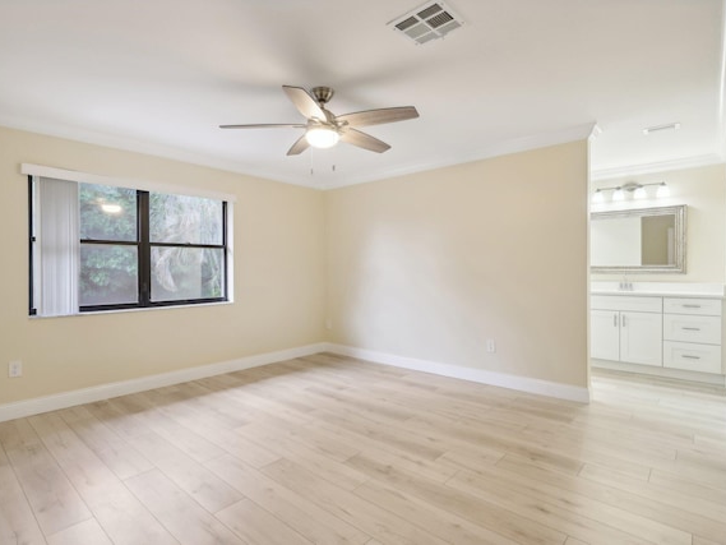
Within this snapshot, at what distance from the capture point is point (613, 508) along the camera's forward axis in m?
1.99

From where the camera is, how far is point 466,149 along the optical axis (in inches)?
163

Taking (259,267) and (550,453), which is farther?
(259,267)

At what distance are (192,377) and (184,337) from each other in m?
0.44

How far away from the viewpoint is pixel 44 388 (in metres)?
3.22

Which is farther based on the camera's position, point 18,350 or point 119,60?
point 18,350

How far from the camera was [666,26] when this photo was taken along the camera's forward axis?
2.02 meters

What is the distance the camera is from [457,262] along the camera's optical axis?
4.30m

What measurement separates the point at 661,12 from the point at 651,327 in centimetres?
347

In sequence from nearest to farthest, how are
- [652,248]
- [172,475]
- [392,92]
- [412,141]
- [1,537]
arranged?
[1,537], [172,475], [392,92], [412,141], [652,248]

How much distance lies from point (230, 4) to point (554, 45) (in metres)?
1.75

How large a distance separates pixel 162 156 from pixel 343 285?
273cm

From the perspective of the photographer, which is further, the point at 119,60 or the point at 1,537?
the point at 119,60

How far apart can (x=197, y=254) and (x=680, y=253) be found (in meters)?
5.58

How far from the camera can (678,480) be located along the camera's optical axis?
2.25 meters

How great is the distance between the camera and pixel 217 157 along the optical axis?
4279 mm

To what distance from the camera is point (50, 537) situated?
1.72 metres

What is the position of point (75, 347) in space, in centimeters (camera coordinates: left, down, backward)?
(259, 68, -338)

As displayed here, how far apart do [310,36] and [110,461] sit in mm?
2842

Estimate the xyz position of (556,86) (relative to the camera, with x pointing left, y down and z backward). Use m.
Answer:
(-1.34, -1.29, -2.68)

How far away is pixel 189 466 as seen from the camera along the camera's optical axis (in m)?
2.36

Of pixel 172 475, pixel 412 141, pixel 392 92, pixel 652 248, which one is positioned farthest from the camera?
pixel 652 248

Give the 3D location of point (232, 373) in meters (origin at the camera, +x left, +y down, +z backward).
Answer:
(1.53, 1.18, -4.44)
